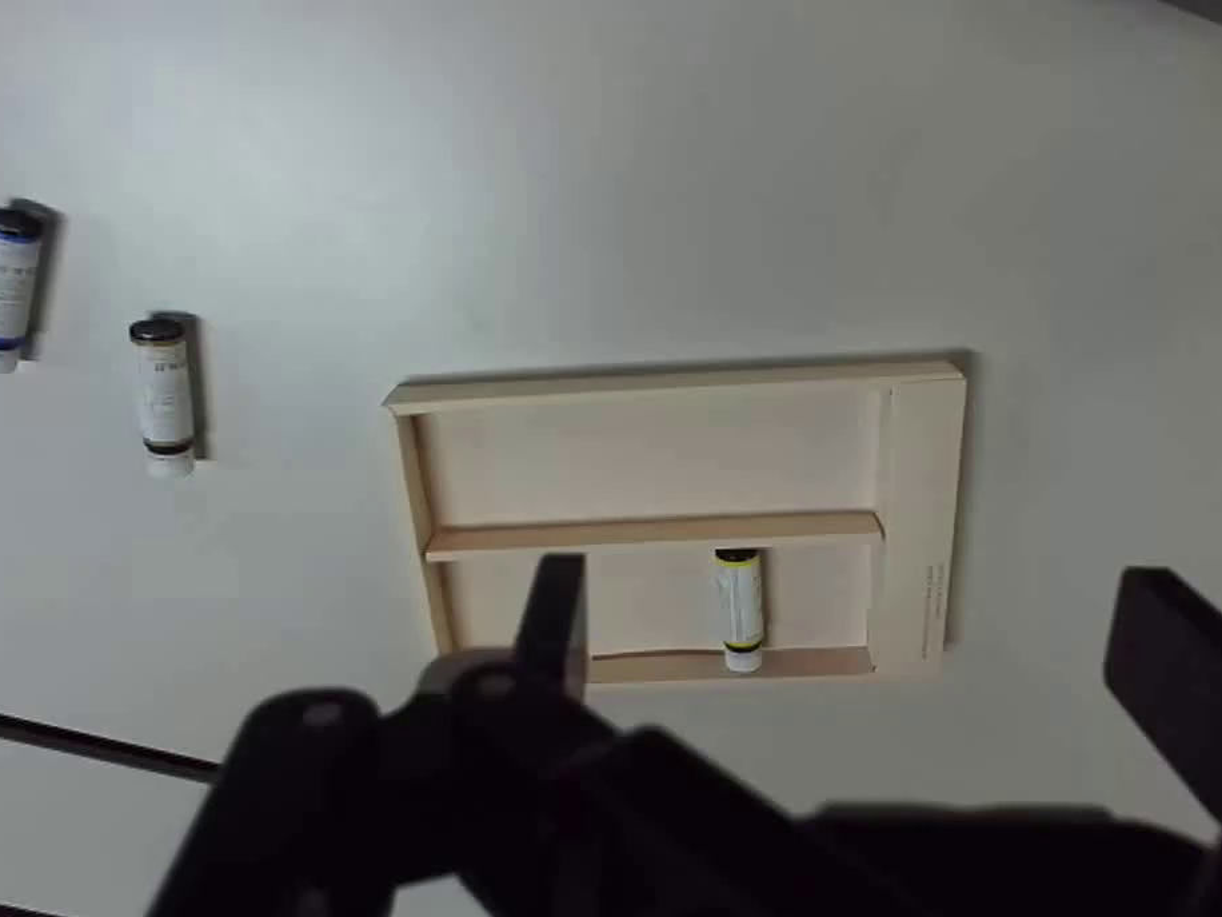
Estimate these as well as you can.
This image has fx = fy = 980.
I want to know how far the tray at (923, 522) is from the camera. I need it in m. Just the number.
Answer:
0.509
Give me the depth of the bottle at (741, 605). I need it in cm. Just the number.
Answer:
53.2
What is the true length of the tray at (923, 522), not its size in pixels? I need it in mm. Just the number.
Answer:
287
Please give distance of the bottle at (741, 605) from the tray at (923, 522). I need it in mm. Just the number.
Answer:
107
